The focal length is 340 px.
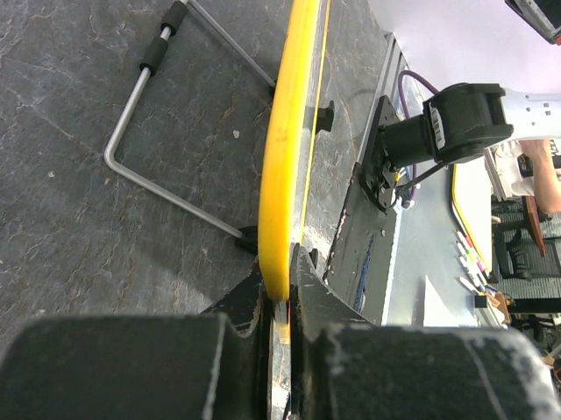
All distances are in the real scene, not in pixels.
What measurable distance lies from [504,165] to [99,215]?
1.418 m

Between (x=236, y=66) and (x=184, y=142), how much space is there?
0.319 feet

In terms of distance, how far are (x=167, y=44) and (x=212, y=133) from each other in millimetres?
64

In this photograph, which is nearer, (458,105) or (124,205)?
(124,205)

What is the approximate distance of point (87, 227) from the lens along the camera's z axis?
0.173m

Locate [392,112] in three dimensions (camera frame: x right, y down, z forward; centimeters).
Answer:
(16.4, -15.2, 52.8)

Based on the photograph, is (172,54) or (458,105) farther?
(458,105)

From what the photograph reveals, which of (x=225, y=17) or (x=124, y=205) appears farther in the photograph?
(x=225, y=17)

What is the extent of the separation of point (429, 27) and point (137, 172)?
65.1 centimetres

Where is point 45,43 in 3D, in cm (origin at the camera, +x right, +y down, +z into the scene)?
(-12.3, -8.6, 17.4)

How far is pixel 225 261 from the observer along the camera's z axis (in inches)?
9.38

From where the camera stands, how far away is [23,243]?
0.151 metres

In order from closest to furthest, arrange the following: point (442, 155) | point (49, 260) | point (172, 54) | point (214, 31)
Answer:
point (49, 260), point (172, 54), point (214, 31), point (442, 155)

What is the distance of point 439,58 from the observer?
67.9cm

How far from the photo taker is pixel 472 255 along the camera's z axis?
77.4cm

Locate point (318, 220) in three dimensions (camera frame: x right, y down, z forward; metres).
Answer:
(0.032, 0.010, 0.338)

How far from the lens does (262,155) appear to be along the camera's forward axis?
290 mm

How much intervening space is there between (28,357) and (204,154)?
220 mm

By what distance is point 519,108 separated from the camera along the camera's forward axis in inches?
15.77

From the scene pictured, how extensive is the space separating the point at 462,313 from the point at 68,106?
27.99 inches

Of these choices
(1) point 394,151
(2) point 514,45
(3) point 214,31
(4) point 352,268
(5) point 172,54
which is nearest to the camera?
(5) point 172,54

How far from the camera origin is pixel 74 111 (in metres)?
0.178

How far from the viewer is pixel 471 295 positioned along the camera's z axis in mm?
742
